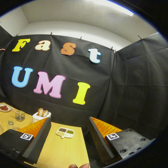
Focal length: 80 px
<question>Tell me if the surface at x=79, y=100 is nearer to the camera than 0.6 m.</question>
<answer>no</answer>
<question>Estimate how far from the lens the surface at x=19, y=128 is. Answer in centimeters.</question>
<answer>It's 33.0 cm away.</answer>
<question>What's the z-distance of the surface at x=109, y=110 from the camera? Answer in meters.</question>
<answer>Somewhere near 0.950 m.</answer>
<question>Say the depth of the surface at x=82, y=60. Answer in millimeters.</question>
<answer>Roughly 993 mm from the viewpoint.</answer>
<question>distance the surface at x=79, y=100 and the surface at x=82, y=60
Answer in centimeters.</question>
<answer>Somewhere around 59.9 cm.</answer>
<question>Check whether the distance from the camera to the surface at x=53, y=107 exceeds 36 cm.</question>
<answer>yes</answer>
